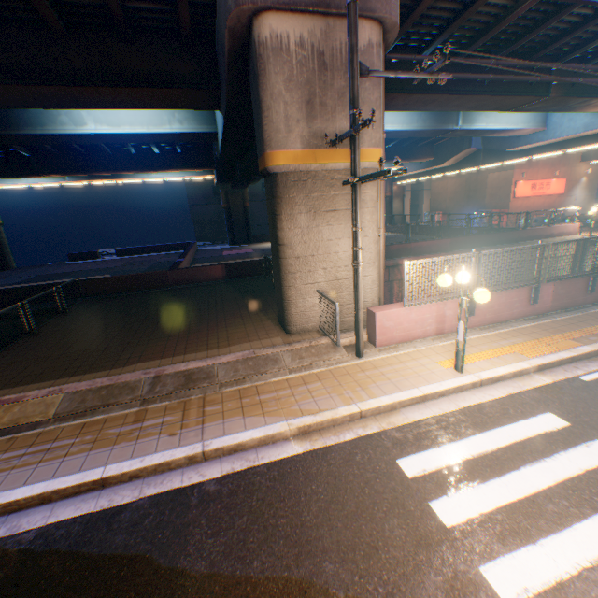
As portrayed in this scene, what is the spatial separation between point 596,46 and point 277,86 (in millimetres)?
15437

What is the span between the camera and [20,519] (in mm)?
4180

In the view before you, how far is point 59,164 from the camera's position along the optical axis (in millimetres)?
22797

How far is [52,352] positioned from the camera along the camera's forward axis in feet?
29.0

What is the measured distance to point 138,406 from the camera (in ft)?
20.4

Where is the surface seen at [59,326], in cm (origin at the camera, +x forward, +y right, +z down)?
(1122, -899, 103)

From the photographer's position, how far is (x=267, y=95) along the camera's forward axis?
7.08 meters

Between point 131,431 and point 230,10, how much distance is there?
8966 millimetres

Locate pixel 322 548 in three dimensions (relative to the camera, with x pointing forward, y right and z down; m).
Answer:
(3.54, 0.28, 2.95)

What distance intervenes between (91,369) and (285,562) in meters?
6.73

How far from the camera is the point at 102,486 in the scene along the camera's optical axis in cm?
457

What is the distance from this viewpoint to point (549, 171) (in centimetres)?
3117

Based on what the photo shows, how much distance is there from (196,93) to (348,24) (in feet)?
22.6

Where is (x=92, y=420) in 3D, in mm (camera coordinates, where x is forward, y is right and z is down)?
(5895, -4080, 2385)

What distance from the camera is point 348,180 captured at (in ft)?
19.1

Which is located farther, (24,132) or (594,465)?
(24,132)

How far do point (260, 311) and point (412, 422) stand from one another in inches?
272

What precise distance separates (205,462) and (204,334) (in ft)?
16.3

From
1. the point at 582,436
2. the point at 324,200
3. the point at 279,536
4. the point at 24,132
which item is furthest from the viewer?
the point at 24,132

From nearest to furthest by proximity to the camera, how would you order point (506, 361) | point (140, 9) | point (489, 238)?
1. point (506, 361)
2. point (140, 9)
3. point (489, 238)

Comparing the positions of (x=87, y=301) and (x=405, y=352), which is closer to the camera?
(x=405, y=352)

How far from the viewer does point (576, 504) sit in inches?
150

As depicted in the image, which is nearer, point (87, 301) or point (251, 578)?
point (251, 578)
